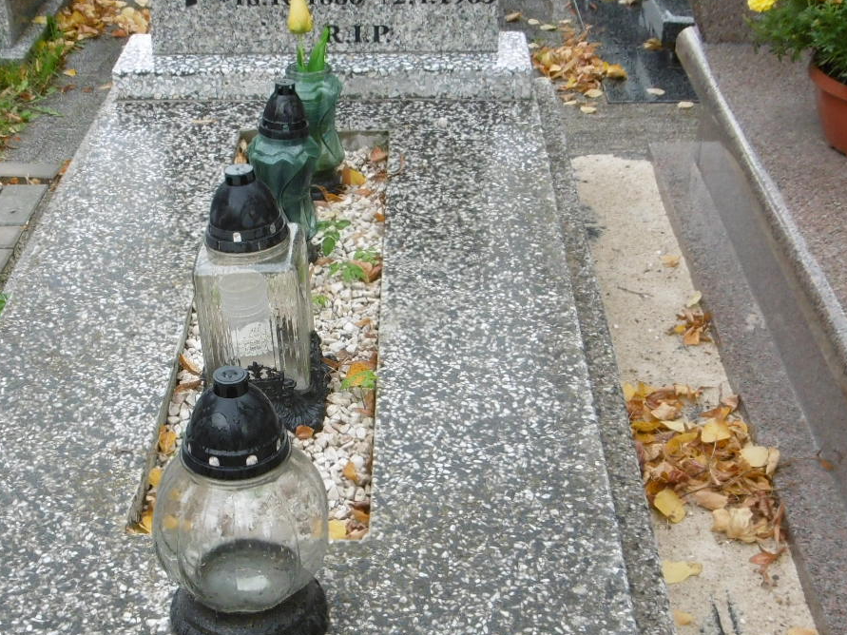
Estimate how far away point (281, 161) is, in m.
2.031
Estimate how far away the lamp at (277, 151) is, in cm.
208.5
